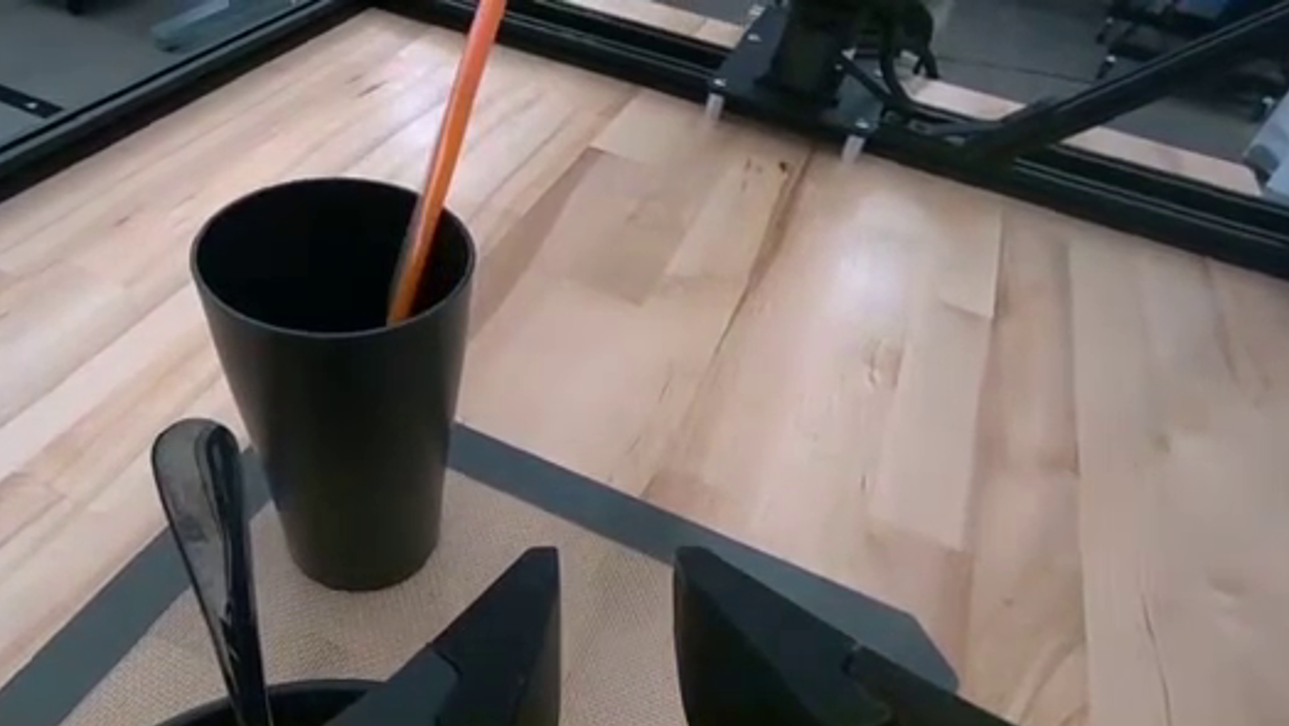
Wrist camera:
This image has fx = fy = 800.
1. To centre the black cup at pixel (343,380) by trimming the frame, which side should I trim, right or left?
Right
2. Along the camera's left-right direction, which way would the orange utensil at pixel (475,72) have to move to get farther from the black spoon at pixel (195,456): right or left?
Right
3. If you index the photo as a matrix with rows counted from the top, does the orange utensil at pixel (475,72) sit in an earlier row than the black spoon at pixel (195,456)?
Yes
